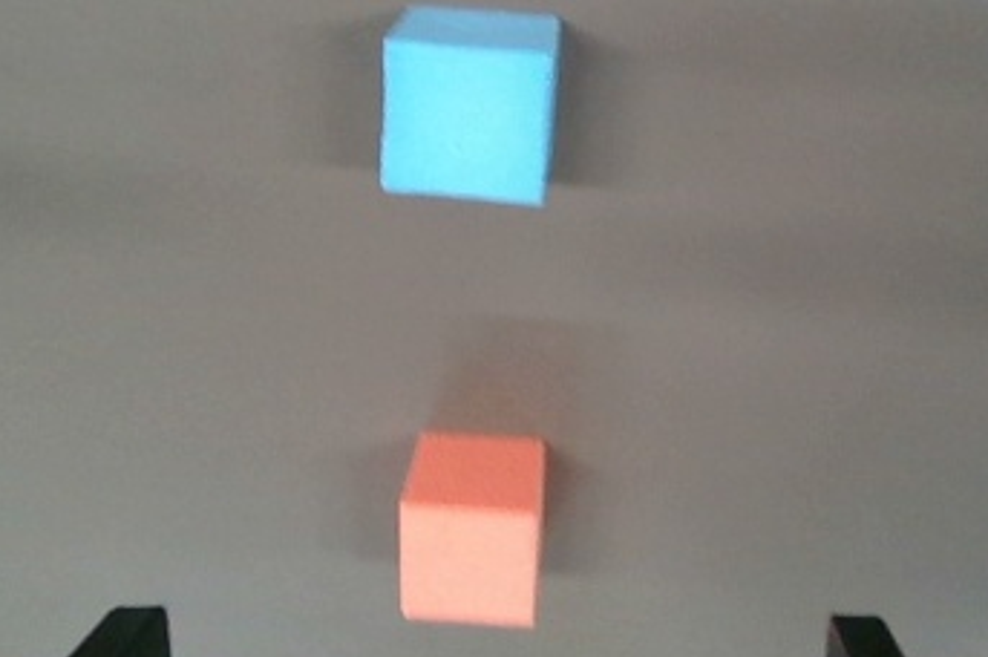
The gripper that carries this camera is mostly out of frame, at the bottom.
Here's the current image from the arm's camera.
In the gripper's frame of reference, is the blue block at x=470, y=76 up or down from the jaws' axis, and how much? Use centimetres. In the end effector's frame, the vertical correction needed to align with the blue block at x=470, y=76 is 8.8cm up.
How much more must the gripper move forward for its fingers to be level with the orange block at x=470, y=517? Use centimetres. Something like 31.8cm.
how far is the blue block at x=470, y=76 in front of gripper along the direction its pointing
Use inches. Still 10.2in.
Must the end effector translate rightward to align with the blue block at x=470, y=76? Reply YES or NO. NO
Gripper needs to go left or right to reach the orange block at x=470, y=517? Left, that's it.
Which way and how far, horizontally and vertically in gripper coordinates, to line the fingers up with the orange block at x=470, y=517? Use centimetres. It's 3.6cm left and 10.3cm down in the gripper's frame.
